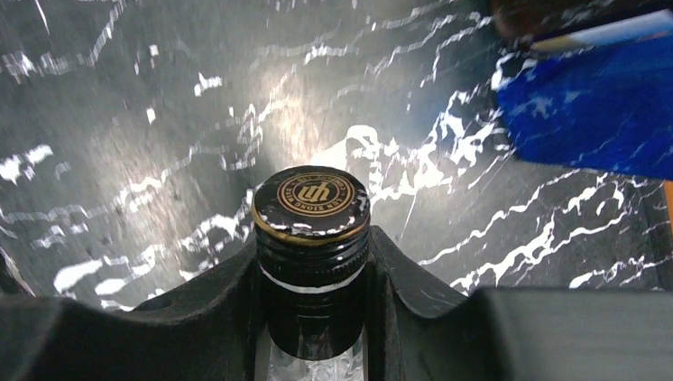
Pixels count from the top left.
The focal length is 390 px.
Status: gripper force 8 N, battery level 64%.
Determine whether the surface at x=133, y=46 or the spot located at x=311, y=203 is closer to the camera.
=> Pretty sure it's the spot located at x=311, y=203.
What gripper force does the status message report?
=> The reported gripper force is 8 N.
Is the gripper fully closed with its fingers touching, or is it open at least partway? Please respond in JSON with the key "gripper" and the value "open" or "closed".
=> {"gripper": "open"}
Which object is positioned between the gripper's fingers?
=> A bottle with a black cap
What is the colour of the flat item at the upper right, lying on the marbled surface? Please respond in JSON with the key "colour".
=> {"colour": "blue"}
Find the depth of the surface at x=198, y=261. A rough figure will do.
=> Its depth is about 234 mm.
